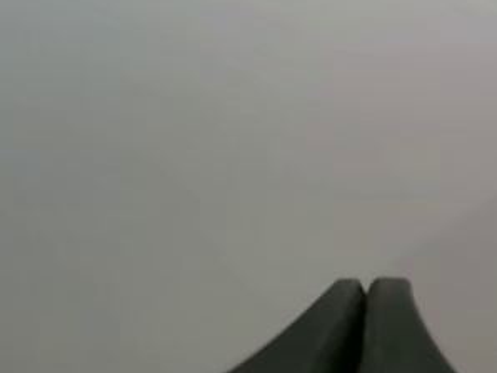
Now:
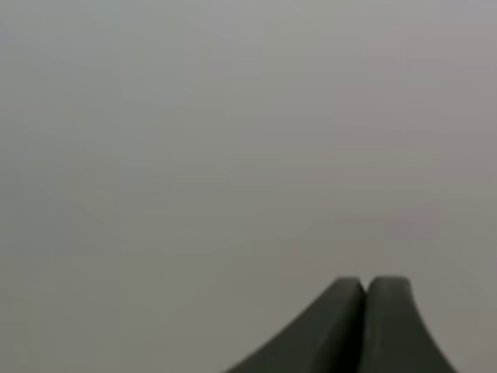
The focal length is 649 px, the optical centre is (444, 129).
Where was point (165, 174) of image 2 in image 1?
out of view
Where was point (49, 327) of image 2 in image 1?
out of view
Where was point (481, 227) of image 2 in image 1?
[98, 295]
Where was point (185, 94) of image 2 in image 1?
out of view
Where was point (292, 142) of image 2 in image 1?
out of view
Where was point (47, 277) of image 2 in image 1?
out of view
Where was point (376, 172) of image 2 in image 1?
out of view
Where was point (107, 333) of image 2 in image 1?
out of view
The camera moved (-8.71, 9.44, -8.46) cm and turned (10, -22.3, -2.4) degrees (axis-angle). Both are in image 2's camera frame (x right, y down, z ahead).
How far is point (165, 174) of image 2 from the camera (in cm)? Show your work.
Match in image 1: out of view, so can't triangulate
Estimated depth ≈ 55.6 cm
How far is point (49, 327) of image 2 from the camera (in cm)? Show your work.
Match in image 1: out of view, so can't triangulate
Estimated depth ≈ 59.9 cm
